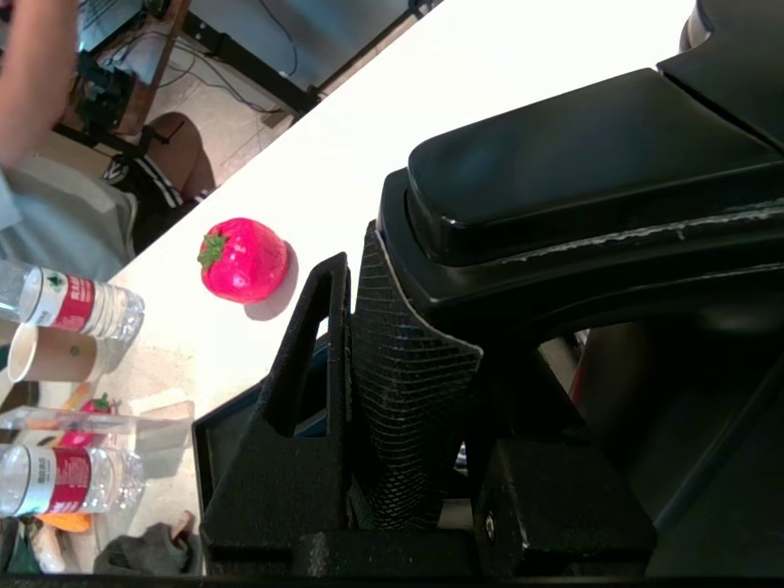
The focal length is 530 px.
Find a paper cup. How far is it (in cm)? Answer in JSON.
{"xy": [52, 356], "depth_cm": 63.0}
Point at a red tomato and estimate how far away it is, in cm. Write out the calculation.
Pixel: (241, 258)
Edge pixels: (201, 246), (284, 274)
Size in the image = √((284 − 201)² + (274 − 246)²) = 88 px
True size ≈ 7.9 cm
Distance = focal length × true size / size in the image = 530 × 7.9 / 88 = 47.6 cm
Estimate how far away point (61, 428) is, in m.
0.50
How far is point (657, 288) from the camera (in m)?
0.07
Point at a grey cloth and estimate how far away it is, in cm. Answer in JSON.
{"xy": [135, 556], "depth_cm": 48.2}
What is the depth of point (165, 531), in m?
0.49
